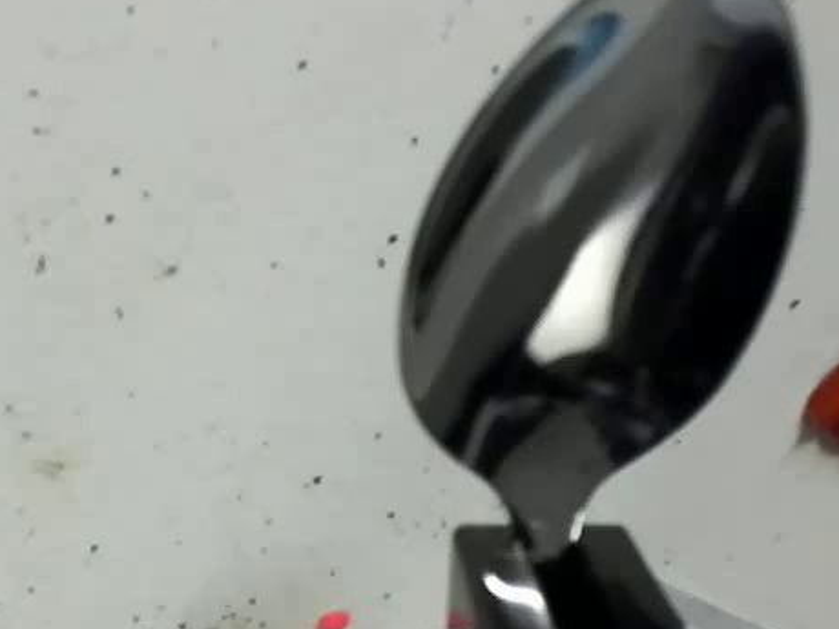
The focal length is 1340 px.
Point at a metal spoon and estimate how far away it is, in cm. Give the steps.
Pixel: (613, 199)
Edges: (425, 426), (792, 42)
Apparent span = sqrt((792 - 425)^2 + (426 - 42)^2) = 531 px
True span ≈ 5.8 cm
Distance from the camera = focal length * true span / apparent span = 1340 * 5.8 / 531 = 14.6 cm
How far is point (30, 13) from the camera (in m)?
0.205
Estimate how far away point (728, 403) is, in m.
0.279
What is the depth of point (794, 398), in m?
0.285
